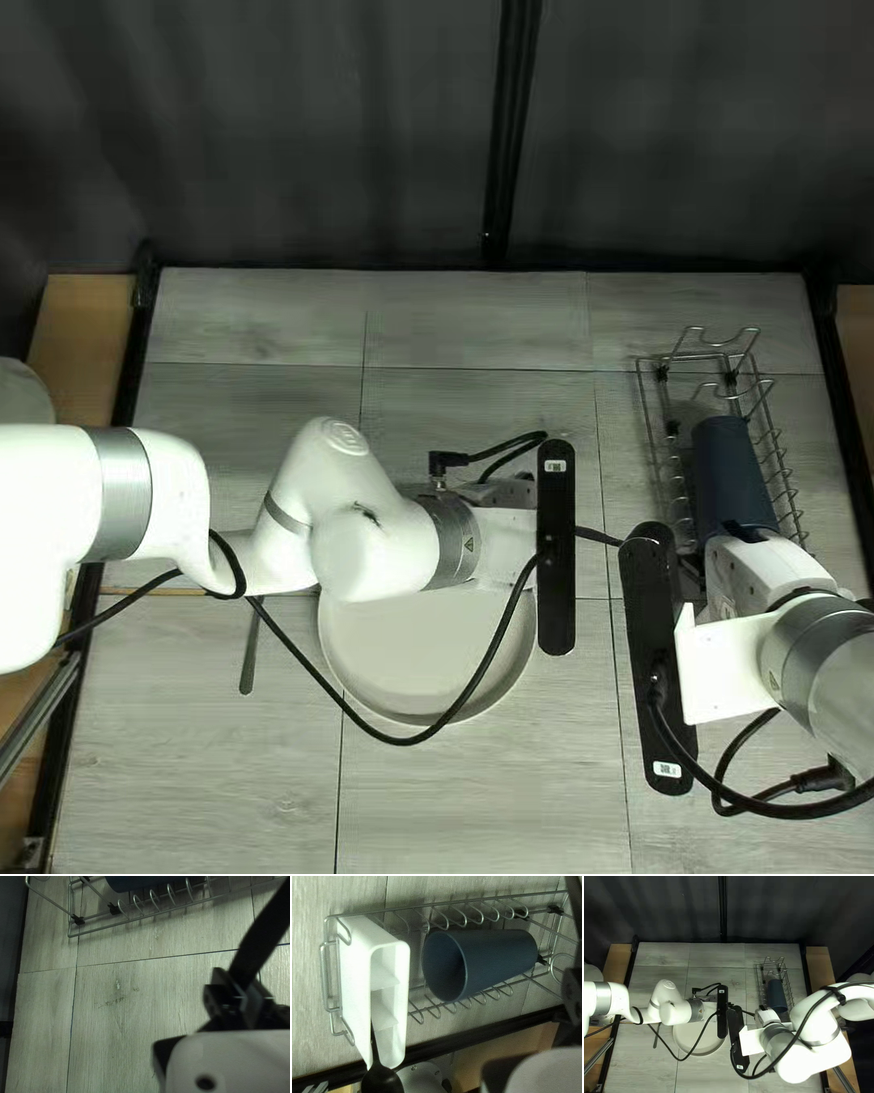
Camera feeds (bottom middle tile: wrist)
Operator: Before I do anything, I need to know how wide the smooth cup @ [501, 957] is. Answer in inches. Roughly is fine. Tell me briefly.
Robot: Maybe 3 inches.
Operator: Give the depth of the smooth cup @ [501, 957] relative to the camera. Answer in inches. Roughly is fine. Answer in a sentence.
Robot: It's about 18 inches away.
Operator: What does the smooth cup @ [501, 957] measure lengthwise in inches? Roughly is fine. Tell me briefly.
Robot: 6 inches end to end.
